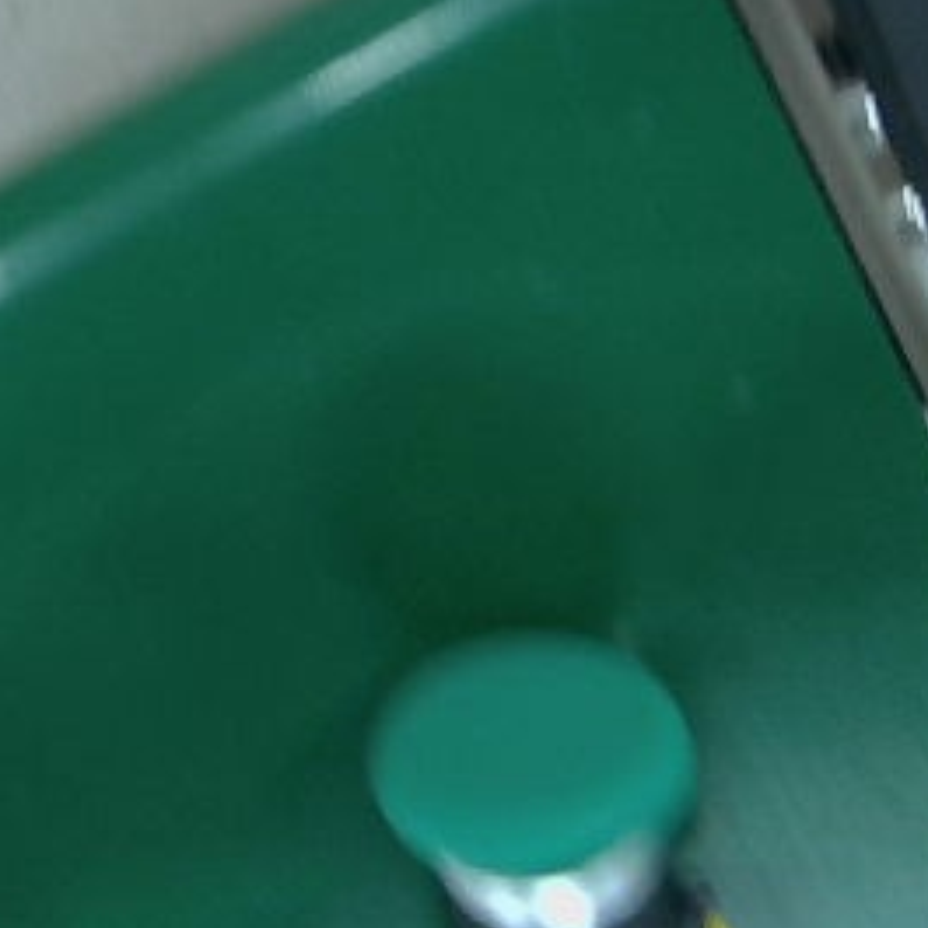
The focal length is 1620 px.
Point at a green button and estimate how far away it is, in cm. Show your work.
Position in the image: (534, 751)
Endpoints: (372, 754), (695, 754)
Apparent span = 695 - 372 = 323 px
Actual span ≈ 4.3 cm
Distance from the camera = focal length × actual span / apparent span = 1620 × 4.3 / 323 = 21.6 cm
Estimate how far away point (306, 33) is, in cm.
20.1
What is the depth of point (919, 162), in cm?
21.2
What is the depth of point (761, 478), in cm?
21.0
